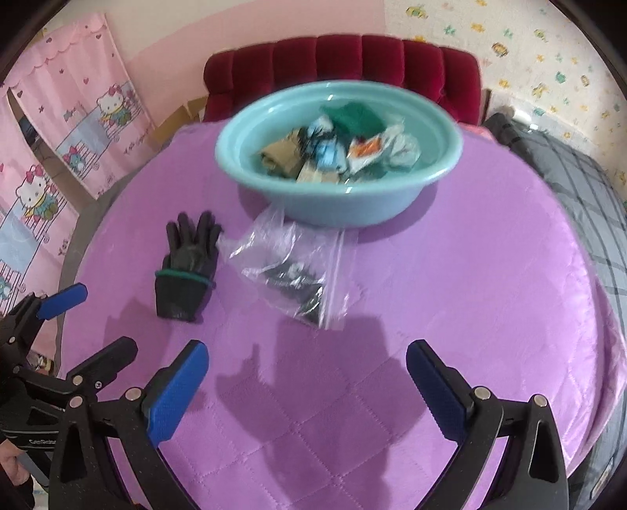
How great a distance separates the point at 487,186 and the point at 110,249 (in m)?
0.59

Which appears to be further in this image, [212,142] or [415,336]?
[212,142]

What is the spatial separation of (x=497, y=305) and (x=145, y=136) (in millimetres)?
1682

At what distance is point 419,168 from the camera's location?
0.26m

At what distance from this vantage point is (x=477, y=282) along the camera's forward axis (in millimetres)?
201

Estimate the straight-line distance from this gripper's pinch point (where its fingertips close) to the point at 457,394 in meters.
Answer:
0.08

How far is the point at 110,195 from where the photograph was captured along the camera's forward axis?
0.35 meters

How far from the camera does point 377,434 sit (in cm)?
15.7

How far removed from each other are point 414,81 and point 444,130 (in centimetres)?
82.6

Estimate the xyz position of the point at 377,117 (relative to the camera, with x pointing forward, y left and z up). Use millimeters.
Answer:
(257, -88, 199)

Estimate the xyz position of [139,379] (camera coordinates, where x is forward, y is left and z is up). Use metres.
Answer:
(0.201, 0.190, -0.121)

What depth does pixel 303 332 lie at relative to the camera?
0.692 ft

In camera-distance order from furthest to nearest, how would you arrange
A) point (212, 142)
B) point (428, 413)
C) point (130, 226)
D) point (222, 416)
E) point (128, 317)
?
point (212, 142), point (130, 226), point (128, 317), point (222, 416), point (428, 413)

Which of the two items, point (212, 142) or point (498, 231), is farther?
point (212, 142)

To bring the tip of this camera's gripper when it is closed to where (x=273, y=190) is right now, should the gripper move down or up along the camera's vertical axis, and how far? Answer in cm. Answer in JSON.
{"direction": "up", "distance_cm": 9.6}

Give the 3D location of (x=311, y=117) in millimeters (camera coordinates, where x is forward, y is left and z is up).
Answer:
(312, -4, 233)

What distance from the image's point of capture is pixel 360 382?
0.596 ft

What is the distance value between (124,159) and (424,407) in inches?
61.44

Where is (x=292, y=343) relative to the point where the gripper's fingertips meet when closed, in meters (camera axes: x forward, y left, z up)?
(0.078, 0.016, -0.027)

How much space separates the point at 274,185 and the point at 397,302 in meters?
0.15

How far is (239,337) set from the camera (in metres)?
0.22

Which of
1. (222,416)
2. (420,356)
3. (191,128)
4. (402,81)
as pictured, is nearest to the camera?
(420,356)

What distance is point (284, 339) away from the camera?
0.21 m

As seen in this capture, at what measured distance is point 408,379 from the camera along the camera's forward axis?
0.17 meters

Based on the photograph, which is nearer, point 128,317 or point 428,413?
point 428,413

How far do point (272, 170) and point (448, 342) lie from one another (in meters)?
0.28

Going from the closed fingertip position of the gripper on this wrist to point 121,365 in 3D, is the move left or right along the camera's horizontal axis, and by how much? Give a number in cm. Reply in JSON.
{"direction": "left", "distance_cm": 11.6}
